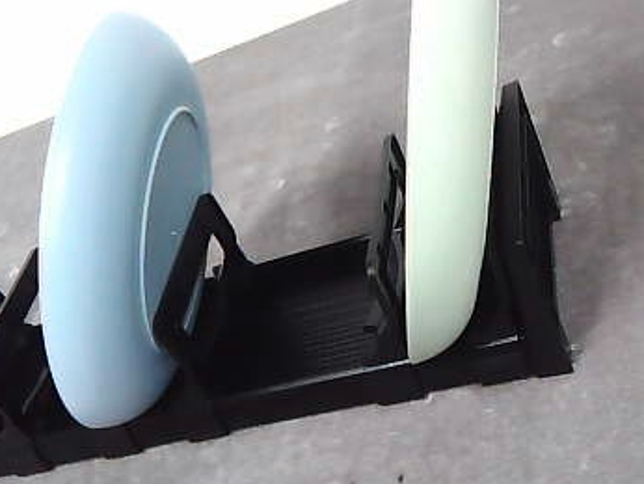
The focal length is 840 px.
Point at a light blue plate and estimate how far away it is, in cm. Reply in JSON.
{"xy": [129, 170], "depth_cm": 34.1}
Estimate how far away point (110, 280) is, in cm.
34.0
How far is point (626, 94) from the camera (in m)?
0.487
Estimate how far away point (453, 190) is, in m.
0.282
